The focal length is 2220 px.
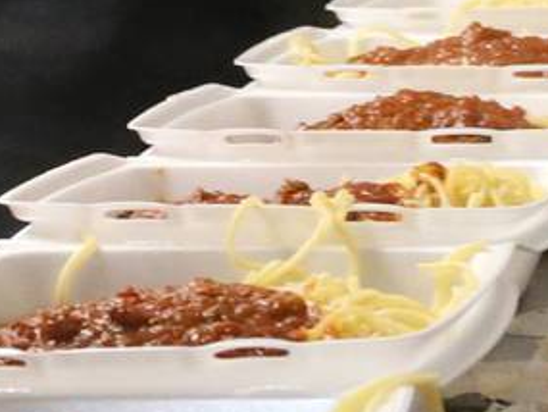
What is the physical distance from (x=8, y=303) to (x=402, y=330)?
1.13ft

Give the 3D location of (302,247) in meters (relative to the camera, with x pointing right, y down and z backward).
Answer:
(0.02, 0.03, -1.73)

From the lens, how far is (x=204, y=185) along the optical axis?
6.72 feet

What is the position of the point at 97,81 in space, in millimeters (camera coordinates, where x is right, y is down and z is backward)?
(-241, -169, -3054)

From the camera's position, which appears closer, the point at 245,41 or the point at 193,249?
the point at 193,249

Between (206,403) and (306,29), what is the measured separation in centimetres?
136

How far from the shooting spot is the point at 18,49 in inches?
120

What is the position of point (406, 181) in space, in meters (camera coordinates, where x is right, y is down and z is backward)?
(0.12, -0.02, -1.94)

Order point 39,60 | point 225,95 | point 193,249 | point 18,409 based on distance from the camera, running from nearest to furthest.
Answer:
point 18,409
point 193,249
point 225,95
point 39,60

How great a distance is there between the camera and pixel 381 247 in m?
1.75

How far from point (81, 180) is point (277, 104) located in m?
0.39

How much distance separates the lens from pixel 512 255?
169cm

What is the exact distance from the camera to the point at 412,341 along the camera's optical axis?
4.69 feet

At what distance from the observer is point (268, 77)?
244 cm

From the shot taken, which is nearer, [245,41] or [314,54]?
[314,54]

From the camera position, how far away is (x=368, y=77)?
2.40 meters

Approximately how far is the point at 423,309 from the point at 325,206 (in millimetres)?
186

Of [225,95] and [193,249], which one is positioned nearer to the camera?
[193,249]

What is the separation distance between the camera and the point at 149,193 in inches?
81.0

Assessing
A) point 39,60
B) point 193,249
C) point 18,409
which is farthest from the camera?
point 39,60

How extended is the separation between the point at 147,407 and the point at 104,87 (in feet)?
5.53

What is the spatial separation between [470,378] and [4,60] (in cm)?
154

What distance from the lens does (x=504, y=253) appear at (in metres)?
1.68
